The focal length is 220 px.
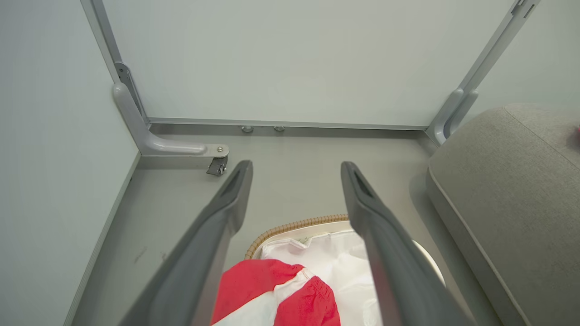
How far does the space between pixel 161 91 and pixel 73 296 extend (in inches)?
17.98

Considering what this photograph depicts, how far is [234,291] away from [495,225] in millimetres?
484

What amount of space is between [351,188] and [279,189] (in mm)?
530

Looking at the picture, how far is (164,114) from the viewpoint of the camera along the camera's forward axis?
24.19 inches

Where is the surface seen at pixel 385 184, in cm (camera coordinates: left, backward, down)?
(-29.1, -68.1, 8.9)

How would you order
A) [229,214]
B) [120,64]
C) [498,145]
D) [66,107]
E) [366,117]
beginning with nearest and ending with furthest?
1. [229,214]
2. [66,107]
3. [498,145]
4. [120,64]
5. [366,117]

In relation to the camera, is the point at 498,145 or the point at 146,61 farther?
the point at 146,61

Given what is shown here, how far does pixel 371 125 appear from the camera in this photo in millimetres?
761

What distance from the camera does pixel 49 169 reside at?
27.6cm

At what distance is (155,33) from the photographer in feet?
1.541

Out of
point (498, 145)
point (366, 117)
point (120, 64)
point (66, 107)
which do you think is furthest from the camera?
point (366, 117)

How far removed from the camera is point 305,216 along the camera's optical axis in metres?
0.564

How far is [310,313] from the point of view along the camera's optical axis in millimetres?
318

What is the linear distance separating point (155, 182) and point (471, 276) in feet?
2.676

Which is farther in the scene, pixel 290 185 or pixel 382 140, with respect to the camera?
pixel 382 140

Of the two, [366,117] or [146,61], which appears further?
[366,117]

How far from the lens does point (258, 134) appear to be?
2.477 ft

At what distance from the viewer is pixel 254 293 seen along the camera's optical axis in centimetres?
27.9

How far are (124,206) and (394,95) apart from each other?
796 millimetres

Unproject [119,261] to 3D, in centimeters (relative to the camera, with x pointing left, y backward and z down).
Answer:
(34.7, -43.1, 21.7)

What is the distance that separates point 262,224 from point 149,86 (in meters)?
0.449

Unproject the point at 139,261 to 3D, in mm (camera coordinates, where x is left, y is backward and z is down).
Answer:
(307, -437, 218)

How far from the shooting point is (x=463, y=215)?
0.478 m
